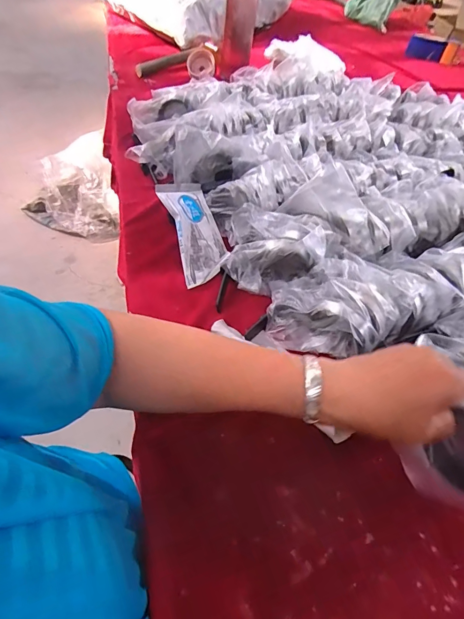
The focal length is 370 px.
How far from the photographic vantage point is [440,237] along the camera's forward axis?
1.823 feet

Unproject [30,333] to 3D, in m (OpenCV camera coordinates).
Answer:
(-0.131, 0.015, 0.229)

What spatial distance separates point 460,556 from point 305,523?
132 millimetres

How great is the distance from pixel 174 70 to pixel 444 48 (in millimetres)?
861

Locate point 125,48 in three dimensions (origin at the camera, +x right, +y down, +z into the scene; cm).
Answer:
(-35.3, -85.8, 120.0)

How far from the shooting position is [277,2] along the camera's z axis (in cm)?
131.9

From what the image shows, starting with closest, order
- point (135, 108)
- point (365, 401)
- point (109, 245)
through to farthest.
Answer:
1. point (365, 401)
2. point (135, 108)
3. point (109, 245)

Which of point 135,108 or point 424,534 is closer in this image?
point 424,534

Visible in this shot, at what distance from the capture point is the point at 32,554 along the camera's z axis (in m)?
0.181

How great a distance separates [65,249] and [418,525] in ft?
5.468

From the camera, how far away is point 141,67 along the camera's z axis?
1012 mm

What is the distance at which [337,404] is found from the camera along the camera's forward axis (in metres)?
0.283

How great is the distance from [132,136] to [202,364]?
0.625 metres

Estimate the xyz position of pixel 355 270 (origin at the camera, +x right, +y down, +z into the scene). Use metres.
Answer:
(0.142, -0.045, 0.456)

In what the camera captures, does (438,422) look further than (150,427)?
No

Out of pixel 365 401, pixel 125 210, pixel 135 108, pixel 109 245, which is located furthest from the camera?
pixel 109 245

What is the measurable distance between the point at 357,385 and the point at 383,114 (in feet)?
2.288

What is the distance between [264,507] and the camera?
34.0cm

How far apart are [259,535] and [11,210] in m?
1.888

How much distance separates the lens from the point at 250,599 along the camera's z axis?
0.962 feet

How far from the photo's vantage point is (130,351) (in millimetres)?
292

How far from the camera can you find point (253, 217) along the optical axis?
51.9 cm
